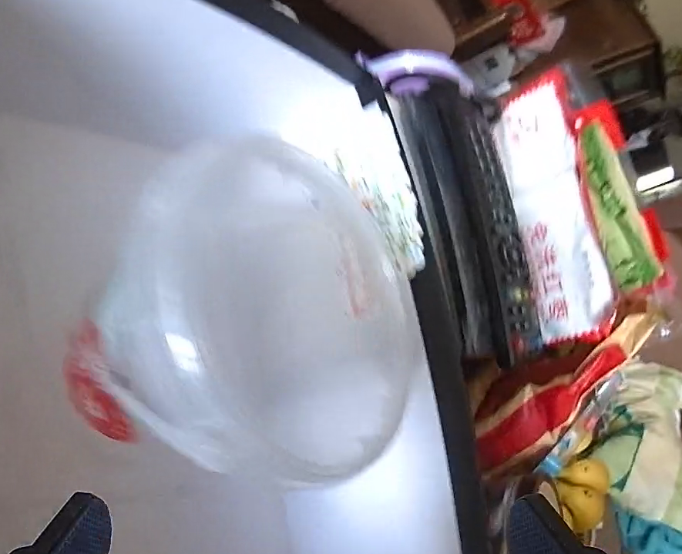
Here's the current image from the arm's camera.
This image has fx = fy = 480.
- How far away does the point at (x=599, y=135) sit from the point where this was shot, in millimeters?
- 422 millimeters
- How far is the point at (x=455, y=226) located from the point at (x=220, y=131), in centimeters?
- 14.5 centimeters
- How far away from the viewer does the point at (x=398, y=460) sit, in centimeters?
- 23.0 centimeters
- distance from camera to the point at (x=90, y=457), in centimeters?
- 17.2 centimeters
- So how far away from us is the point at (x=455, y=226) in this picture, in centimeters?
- 27.5 centimeters
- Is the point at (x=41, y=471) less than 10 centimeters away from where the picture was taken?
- no
